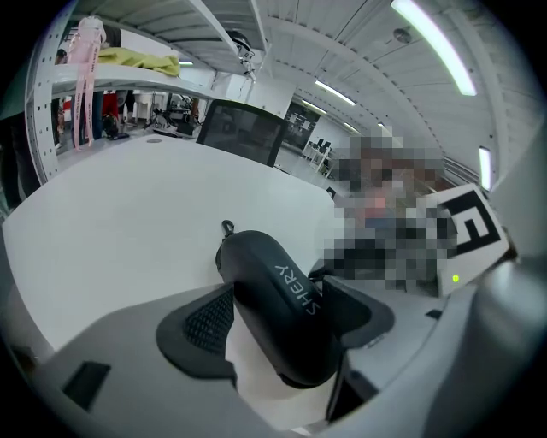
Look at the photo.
the spot at pixel 297,286 or the spot at pixel 311,122 in front: The spot at pixel 297,286.
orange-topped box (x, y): Not in this picture.
the spot at pixel 313,157 depth: 5.205 m.
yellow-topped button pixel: Not visible.
can see the case: Yes.
